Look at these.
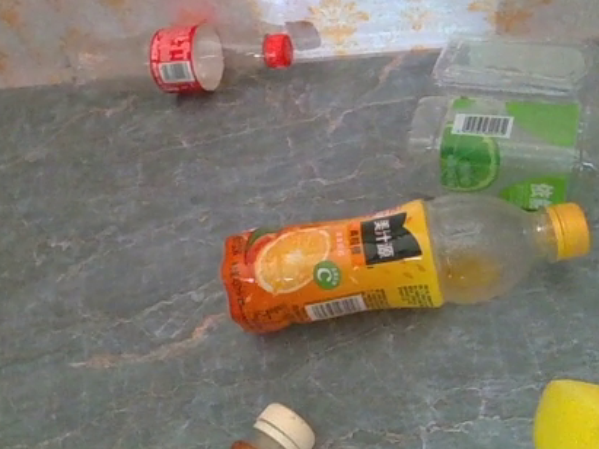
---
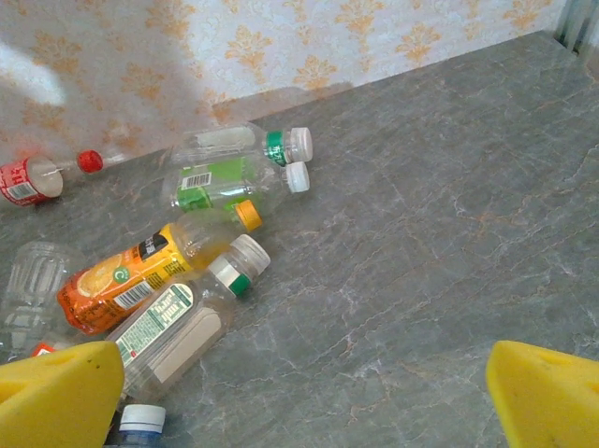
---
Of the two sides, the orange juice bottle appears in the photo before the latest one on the right.
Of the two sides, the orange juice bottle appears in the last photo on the left.
